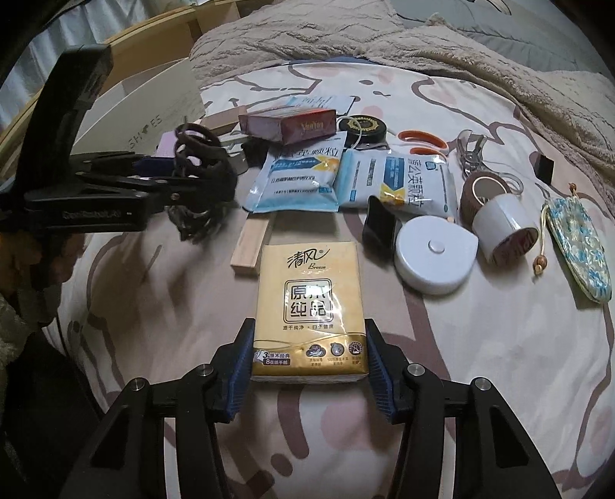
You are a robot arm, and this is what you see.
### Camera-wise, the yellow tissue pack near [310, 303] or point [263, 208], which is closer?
the yellow tissue pack near [310, 303]

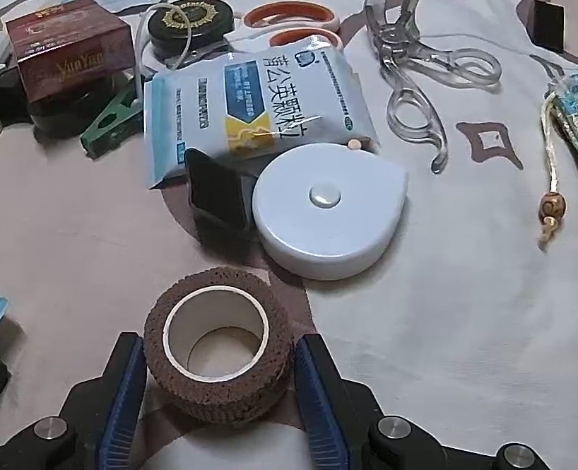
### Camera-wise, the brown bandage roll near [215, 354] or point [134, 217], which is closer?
the brown bandage roll near [215, 354]

